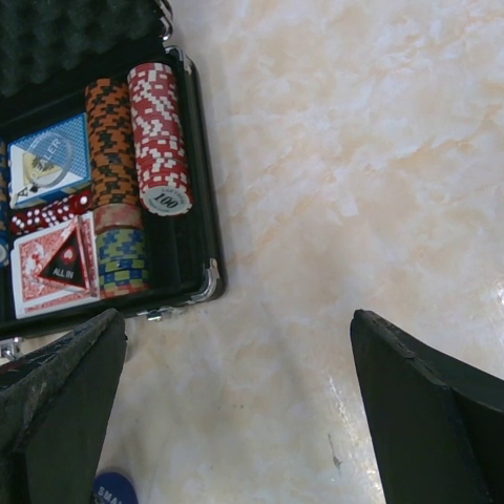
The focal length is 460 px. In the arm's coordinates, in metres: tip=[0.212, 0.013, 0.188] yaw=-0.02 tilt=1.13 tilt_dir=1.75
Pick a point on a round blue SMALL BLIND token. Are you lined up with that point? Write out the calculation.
Round blue SMALL BLIND token: pixel (117, 485)
Going straight down, the gripper lands at: (344, 337)
Gap right in the image ≈ -0.180 m
Gap up in the image ≈ -0.113 m
Image right, in the arm's axes = (cos(yaw), sin(yaw)) = (cos(-0.02), sin(-0.02)) = (1.000, -0.020)
Image up, in the arm's axes = (-sin(yaw), cos(yaw)) = (0.020, 1.000)
Move = gap right · image right + gap up · image up = -0.180 · (1.000, -0.020) + (-0.113) · (0.020, 1.000) = (-0.182, -0.109) m
Goal = tip + move = (0.212, 0.013) + (-0.182, -0.109) = (0.030, -0.096) m
Distance to move = √((-0.182)² + (-0.109)²) = 0.212 m
Lined up (within 0.02 m)? 0.212 ≥ 0.02, so no
